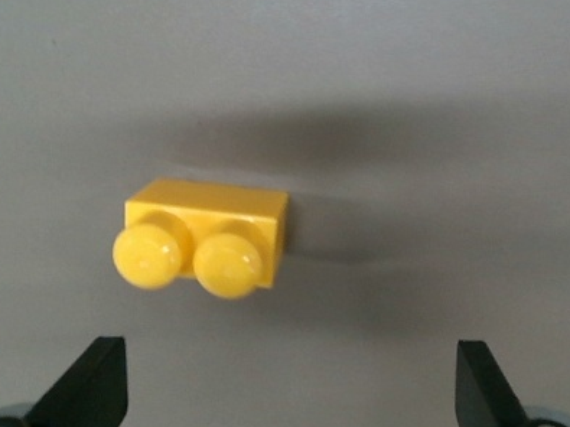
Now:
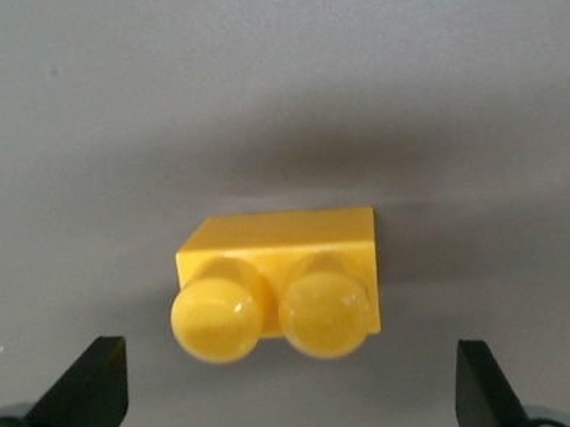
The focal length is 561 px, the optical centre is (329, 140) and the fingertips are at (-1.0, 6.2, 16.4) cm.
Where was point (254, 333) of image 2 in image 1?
[173, 271]
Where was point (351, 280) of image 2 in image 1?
[253, 244]
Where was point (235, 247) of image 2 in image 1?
[172, 204]
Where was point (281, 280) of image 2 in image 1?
[201, 235]
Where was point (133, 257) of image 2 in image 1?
[92, 198]
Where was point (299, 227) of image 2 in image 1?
[225, 197]
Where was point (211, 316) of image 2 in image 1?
[143, 252]
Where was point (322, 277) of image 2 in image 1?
[232, 238]
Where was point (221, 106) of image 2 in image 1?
[183, 92]
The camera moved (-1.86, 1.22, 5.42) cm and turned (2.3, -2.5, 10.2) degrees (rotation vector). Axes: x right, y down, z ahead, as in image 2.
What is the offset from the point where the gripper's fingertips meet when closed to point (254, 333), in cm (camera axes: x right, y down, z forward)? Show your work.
Match in image 1: (173, 271)
Lens distortion: small
Corrected for the turn = (173, 271) rotated by (-2.3, 2.5, -10.2) degrees = (225, 317)
Disparity in x = 225 - 254 = -29 px
Pixels from centre = 225 - 329 = -104 px
Depth = (focal length × move right - pixels from centre × move ahead) / disparity = (561 × (-1.86) - (-104) × 5.42) / (-29) = (-1043.46 - (-563.68)) / (-29) = -479.78 / (-29) = 16.5 cm
Right of the camera = (x - centre x) × depth / focal length = (254 - 329) × 16.5 / 561 = -2.2 cm
Down from the camera = (y - centre y) × depth / focal length = (333 - 140) × 16.5 / 561 = 5.7 cm
Offset = (right, down, depth) - fingertips = (-2.2, 5.7, 16.5) - (-1.0, 6.2, 16.4) = (-1.2, -0.5, 0.1) cm
Between the fingers? yes
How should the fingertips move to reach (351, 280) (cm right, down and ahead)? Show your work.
Match in image 1: (253, 244)
Lens distortion: small
Corrected for the turn = (253, 244) rotated by (-2.3, 2.5, -10.2) degrees = (299, 277)
Disparity in x = 299 - 351 = -52 px
Pixels from centre = 299 - 329 = -30 px
Depth = (focal length × move right - pixels from centre × move ahead) / disparity = (561 × (-1.86) - (-30) × 5.42) / (-52) = (-1043.46 - (-162.6)) / (-52) = -880.86 / (-52) = 16.9 cm
Right of the camera = (x - centre x) × depth / focal length = (351 - 329) × 16.9 / 561 = 0.7 cm
Down from the camera = (y - centre y) × depth / focal length = (280 - 140) × 16.9 / 561 = 4.2 cm
Offset = (right, down, depth) - fingertips = (0.7, 4.2, 16.9) - (-1.0, 6.2, 16.4) = (1.7, -2.0, 0.5) cm
Between the fingers? no
